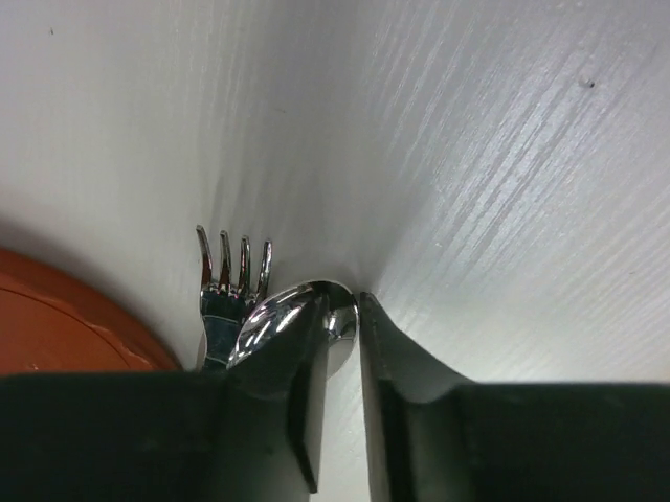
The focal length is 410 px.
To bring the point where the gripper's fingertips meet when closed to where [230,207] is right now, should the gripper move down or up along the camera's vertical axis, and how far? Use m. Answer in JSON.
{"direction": "up", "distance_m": 0.033}

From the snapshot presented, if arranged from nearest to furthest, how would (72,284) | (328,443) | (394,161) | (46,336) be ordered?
1. (394,161)
2. (72,284)
3. (46,336)
4. (328,443)

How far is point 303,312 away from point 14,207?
10.9 centimetres

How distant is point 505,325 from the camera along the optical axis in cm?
15.0

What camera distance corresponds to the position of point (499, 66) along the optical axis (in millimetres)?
100

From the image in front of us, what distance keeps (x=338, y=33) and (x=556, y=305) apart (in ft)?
0.372

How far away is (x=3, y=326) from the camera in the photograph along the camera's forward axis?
17.8 cm

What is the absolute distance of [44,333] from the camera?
0.586ft

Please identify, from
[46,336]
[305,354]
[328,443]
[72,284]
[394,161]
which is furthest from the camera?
[328,443]

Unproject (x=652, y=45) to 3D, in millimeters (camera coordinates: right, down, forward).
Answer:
(72, -48, 94)

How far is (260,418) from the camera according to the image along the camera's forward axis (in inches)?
1.80

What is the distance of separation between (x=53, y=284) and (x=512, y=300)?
0.169 m

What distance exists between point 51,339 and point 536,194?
204mm

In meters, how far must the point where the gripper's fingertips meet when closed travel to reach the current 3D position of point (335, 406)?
0.068

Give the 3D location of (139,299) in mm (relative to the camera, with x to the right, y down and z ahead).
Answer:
(-80, 19, 161)

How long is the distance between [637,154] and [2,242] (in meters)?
0.211

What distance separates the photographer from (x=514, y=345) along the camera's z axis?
15.6 cm

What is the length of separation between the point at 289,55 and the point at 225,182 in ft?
0.141

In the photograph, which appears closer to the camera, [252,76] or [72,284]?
[252,76]

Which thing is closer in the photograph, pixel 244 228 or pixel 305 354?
pixel 305 354

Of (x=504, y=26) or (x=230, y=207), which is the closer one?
(x=504, y=26)

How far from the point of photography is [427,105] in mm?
107

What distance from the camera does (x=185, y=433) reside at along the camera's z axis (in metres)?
0.031

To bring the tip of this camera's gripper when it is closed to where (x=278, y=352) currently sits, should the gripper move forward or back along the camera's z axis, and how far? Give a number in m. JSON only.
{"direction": "back", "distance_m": 0.059}

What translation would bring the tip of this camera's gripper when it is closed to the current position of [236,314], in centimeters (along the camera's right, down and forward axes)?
(-3.9, 0.4, 0.1)

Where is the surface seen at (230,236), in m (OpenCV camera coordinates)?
(-0.037, -0.005, 0.138)

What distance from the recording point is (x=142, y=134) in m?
0.120
